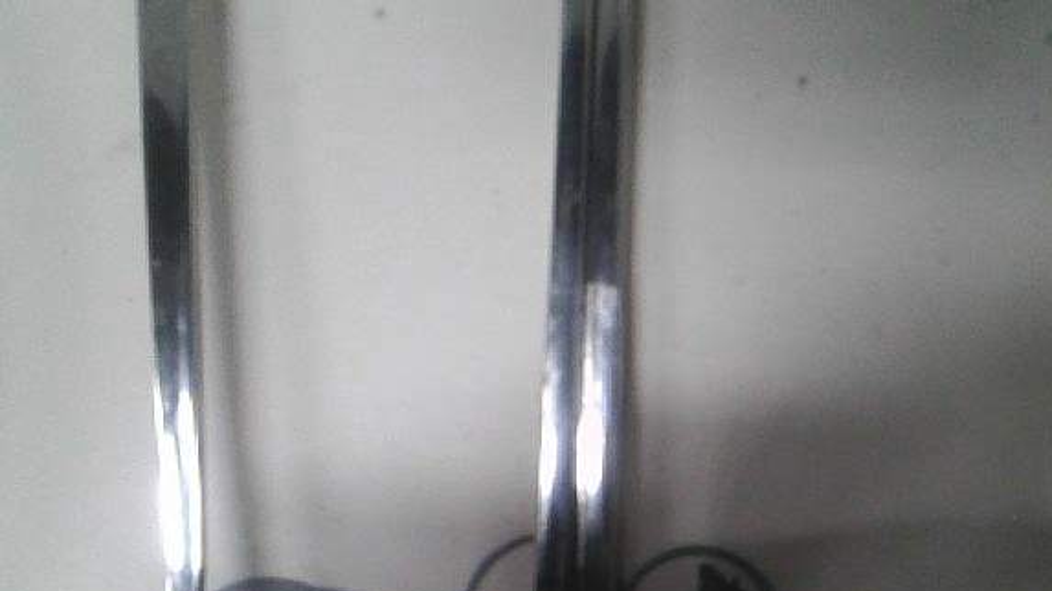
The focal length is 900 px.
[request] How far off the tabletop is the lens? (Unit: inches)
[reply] ~4.8 inches
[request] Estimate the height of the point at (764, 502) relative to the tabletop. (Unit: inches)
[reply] ~0.0 inches
